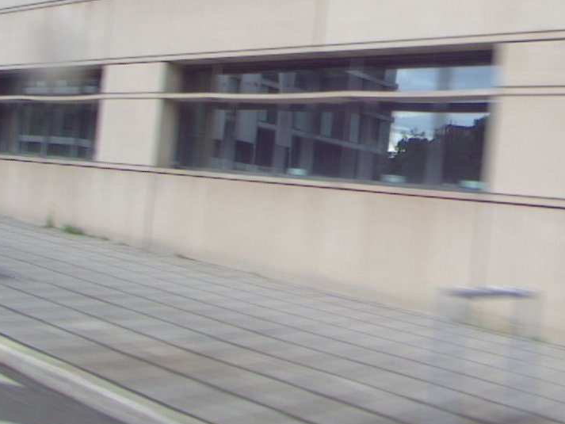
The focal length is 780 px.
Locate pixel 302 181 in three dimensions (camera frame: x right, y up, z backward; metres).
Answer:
(0.32, 0.45, -11.86)

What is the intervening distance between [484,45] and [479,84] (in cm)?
57

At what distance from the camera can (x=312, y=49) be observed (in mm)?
11097

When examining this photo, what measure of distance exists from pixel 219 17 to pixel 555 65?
6.08 meters

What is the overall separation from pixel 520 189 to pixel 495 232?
56 cm

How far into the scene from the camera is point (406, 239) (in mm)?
9679

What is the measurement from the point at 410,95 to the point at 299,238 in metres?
2.58

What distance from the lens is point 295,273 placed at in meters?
11.1

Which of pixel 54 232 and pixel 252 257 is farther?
pixel 54 232

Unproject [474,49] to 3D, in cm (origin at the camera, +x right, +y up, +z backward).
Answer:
(235, 193, -940)

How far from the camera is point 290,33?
11425 millimetres

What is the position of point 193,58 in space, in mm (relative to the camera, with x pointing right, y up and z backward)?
(-1377, 2383, -13111)

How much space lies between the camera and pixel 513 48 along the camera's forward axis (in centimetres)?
869

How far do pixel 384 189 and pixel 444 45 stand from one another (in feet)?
6.22

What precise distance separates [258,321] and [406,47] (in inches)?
155

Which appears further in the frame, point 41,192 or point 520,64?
point 41,192

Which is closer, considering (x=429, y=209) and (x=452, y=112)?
(x=429, y=209)

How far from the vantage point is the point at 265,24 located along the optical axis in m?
11.9

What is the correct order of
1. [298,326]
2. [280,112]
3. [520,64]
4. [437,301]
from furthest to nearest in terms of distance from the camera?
[280,112] > [437,301] > [520,64] > [298,326]

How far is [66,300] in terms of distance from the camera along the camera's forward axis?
8433mm

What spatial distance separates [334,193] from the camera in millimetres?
10611

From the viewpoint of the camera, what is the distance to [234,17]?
40.8 feet

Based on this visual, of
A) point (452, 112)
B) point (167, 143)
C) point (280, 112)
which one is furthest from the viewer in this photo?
point (167, 143)
